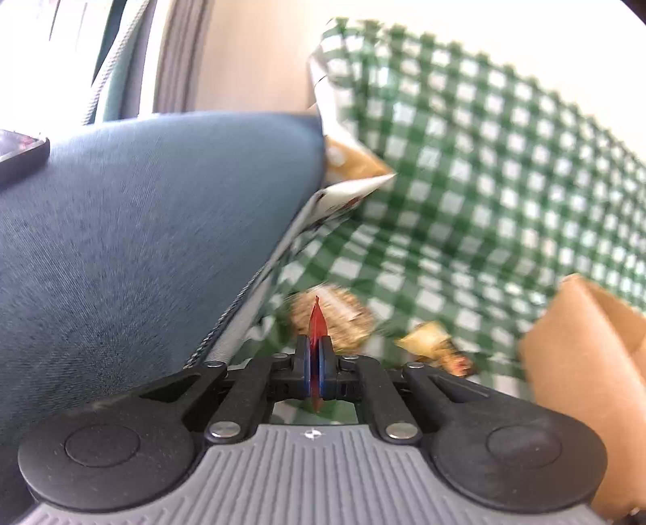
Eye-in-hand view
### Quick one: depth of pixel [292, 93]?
0.683 metres

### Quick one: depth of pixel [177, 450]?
0.051 metres

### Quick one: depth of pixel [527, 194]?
0.463 metres

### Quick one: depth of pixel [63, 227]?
0.082 metres

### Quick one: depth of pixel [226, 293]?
0.218 metres

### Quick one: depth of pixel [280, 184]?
0.280 metres

